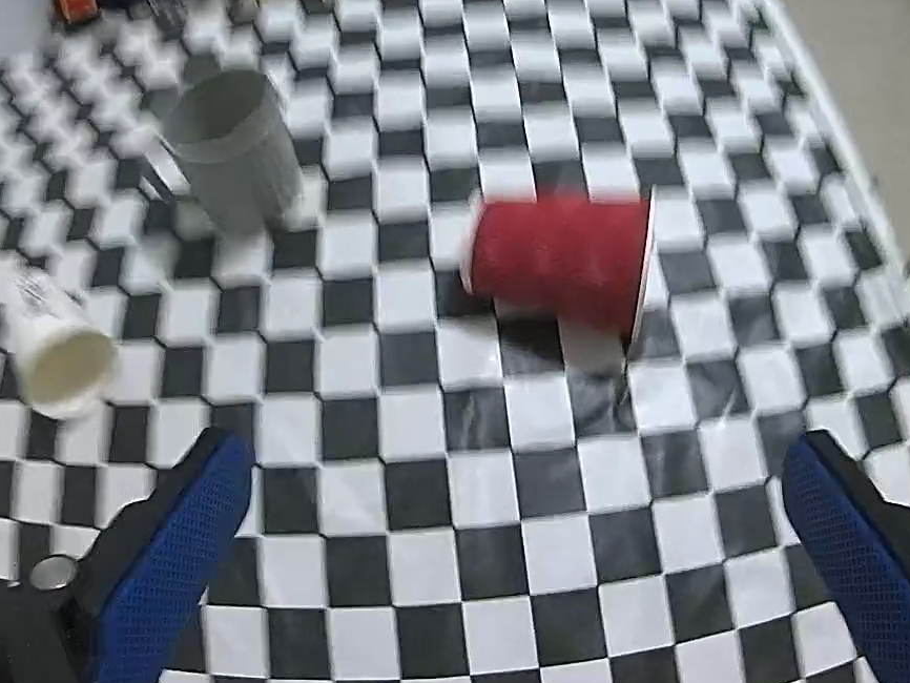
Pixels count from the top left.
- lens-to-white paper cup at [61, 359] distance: 33.2 cm
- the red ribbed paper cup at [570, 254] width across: 6.9 cm
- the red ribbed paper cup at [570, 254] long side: 10.2 cm
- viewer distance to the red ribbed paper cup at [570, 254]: 36.2 cm
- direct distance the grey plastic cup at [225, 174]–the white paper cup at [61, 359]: 16.3 cm
